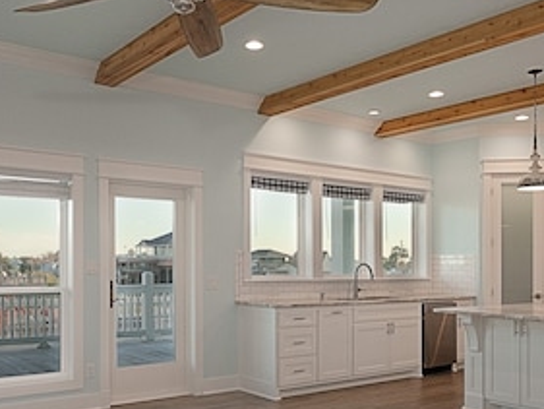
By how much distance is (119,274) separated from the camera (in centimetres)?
571

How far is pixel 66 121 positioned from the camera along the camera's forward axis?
17.5 ft

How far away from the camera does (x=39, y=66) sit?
17.1ft

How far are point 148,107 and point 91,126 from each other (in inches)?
24.4

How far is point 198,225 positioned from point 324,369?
1.92 m

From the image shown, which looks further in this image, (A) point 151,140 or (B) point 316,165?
(B) point 316,165

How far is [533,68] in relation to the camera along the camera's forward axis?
5.76 meters

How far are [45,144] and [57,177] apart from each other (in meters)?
0.30

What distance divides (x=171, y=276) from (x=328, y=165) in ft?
7.54

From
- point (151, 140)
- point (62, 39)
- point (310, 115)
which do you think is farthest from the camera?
point (310, 115)

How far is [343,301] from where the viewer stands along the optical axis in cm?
650

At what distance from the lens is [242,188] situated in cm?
651

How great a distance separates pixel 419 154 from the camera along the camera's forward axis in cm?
829

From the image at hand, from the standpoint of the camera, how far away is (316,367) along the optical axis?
6160 mm

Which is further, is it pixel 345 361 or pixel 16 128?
pixel 345 361

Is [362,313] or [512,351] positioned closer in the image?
[512,351]

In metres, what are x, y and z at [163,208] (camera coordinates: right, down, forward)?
(-1.08, 0.05, 6.09)

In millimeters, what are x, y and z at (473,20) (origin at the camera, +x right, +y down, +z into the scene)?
(1407, -1279, 4627)

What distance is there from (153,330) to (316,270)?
6.69 ft

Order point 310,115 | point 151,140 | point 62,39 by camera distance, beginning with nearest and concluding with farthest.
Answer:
point 62,39 → point 151,140 → point 310,115

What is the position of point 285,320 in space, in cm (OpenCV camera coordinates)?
(12, 113, 597)

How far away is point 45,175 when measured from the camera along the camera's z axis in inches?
206

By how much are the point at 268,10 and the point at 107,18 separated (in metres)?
1.15
